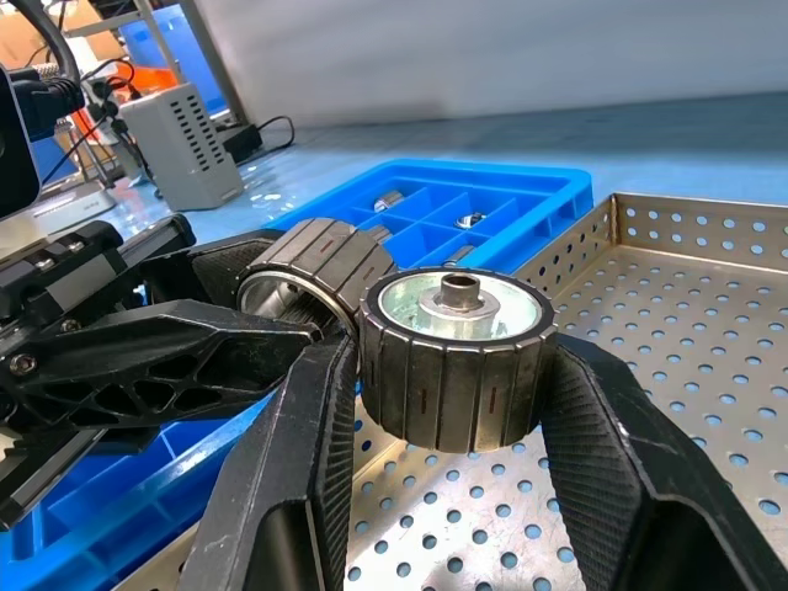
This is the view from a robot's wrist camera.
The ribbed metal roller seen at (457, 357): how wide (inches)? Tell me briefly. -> That'd be about 1.3 in.
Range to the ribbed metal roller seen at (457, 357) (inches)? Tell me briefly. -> Estimated at 3.0 in.
